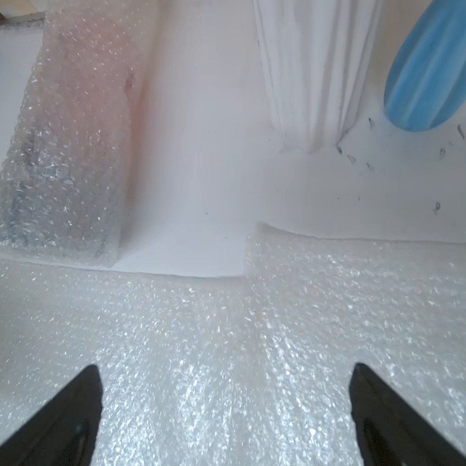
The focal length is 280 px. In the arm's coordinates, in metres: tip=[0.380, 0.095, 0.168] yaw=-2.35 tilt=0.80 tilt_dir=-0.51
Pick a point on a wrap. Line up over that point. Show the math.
Wrap: at (72, 154)
Going straight down, the gripper lands at: (267, 342)
Error right in the picture ≈ -0.162 m
Error up in the picture ≈ 0.150 m
Picture right, in the arm's axes = (cos(yaw), sin(yaw)) = (cos(-2.35), sin(-2.35)) = (-0.703, -0.711)
Picture up, in the arm's axes = (-sin(yaw), cos(yaw)) = (0.711, -0.703)
Move = error right × picture right + error up × picture up = -0.162 × (-0.703, -0.711) + 0.150 × (0.711, -0.703) = (0.221, 0.010) m
New position = tip + move = (0.380, 0.095) + (0.221, 0.010) = (0.601, 0.105) m
Distance to move = √(0.221² + 0.010²) = 0.221 m
Lined up before the move (within 0.02 m)? 0.221 ≥ 0.02, so no
